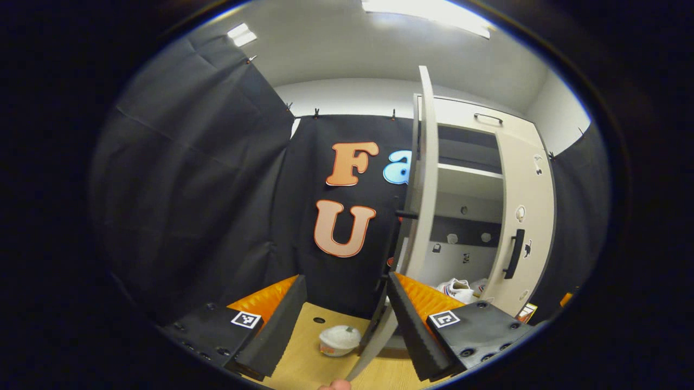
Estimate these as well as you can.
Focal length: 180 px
Tell me the distance from the viewpoint to the spot at x=342, y=290. [inches]
around 32.8in

What distance separates the spot at x=429, y=148 from the camera, in inches?
around 7.6in

Which sits in front relative to the camera, the spot at x=360, y=124 or the spot at x=456, y=110?
the spot at x=456, y=110

What's the depth of the spot at x=404, y=79 in this frame, in inches?
around 62.7in

Would you say the spot at x=197, y=214 sits under 36in away from the camera? Write 1 for yes and 0 for no.
1

Determine the distance from the spot at x=456, y=110 to the spot at x=404, y=79. [inches]
around 72.5in

Estimate the distance between the camera and the spot at x=357, y=141. [inches]
around 38.1in

